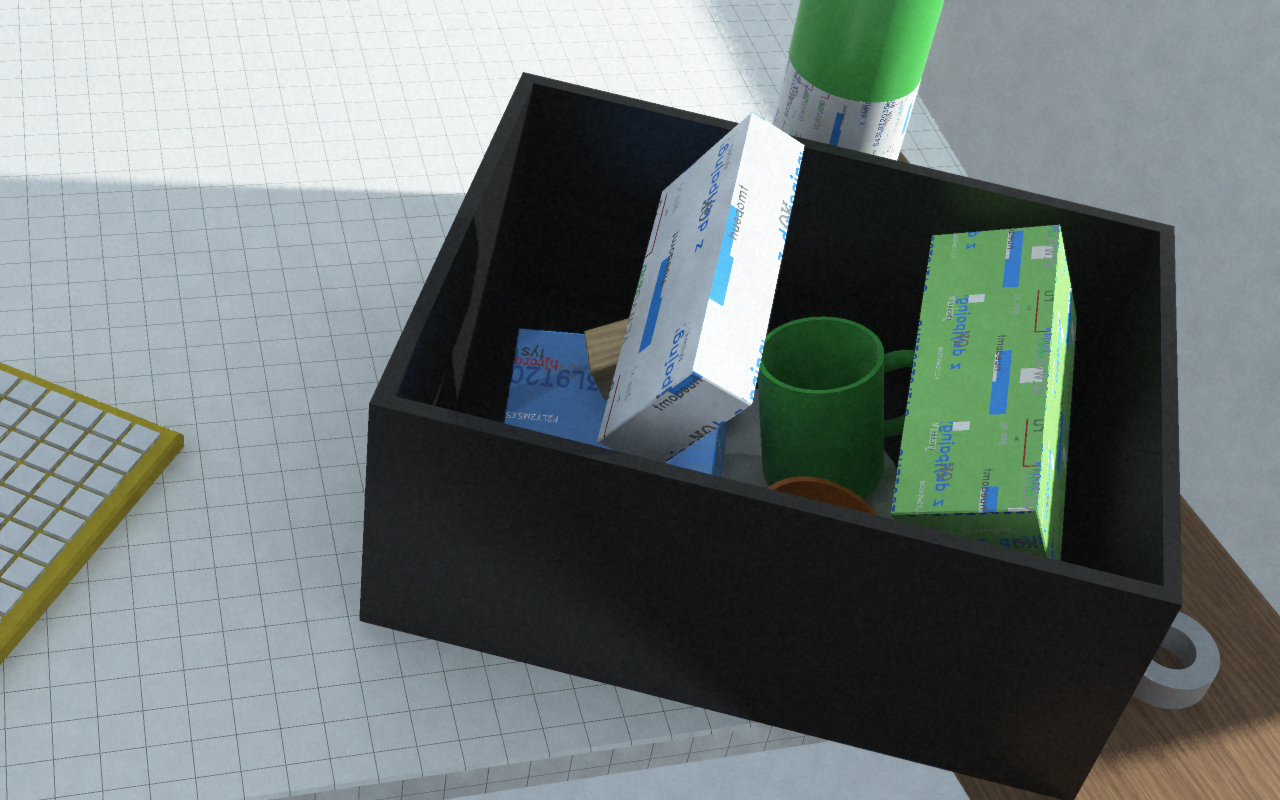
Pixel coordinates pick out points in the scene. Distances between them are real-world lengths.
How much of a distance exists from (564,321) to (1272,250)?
0.74 m

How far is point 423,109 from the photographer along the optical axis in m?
1.33

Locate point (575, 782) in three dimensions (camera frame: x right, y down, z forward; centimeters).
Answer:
(-7.4, 43.8, 204.7)

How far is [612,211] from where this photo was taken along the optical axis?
1129 mm

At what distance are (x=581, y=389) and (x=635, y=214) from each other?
172mm

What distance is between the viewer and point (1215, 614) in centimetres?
107.6

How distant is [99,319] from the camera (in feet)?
3.69

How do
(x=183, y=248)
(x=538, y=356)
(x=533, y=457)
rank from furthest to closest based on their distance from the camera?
1. (x=183, y=248)
2. (x=538, y=356)
3. (x=533, y=457)

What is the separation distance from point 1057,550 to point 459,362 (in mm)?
361

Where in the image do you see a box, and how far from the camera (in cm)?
(991, 391), 93.7 cm

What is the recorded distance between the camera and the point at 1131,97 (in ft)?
5.84

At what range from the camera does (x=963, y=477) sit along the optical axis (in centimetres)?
90.2

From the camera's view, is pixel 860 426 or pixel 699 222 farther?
pixel 860 426

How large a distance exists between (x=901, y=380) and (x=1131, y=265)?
0.17m

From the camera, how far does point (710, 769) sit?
2.08 meters

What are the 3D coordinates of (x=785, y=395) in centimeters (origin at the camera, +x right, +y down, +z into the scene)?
(8.1, -0.3, 99.7)

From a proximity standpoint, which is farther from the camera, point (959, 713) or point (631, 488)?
point (959, 713)

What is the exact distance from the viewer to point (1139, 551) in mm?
917
